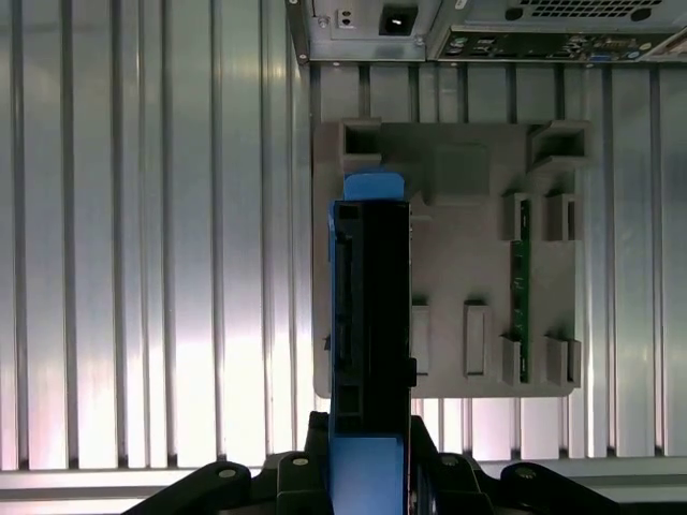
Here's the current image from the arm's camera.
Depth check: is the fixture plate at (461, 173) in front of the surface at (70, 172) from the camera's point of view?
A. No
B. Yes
B

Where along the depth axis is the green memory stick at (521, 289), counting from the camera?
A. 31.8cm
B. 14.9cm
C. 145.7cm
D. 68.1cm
A

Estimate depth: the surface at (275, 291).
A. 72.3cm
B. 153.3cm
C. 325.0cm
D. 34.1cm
D

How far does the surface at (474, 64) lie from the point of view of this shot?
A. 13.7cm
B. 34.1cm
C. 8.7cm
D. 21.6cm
B

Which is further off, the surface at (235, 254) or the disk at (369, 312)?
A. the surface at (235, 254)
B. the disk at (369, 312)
A

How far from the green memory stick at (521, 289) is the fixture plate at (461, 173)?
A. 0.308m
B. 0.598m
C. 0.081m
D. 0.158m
D

